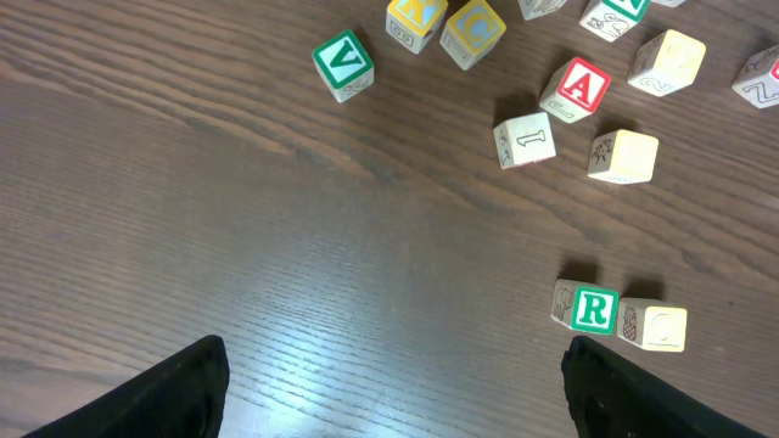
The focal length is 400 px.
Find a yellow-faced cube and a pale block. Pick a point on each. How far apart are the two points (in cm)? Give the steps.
Yellow-faced cube: pixel (670, 59), depth ≈ 26.3 cm
Pale block: pixel (523, 133), depth ≈ 25.9 cm
Gap across the image ≈ 11.3 cm
Depth gap = 26.3 - 25.9 = 0.4 cm
Distance = √(gap across the image² + depth gap²) = √(11.3² + 0.4²) = 11.3 cm
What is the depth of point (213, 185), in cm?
28.0
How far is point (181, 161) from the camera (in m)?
0.279
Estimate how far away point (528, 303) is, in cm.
29.2
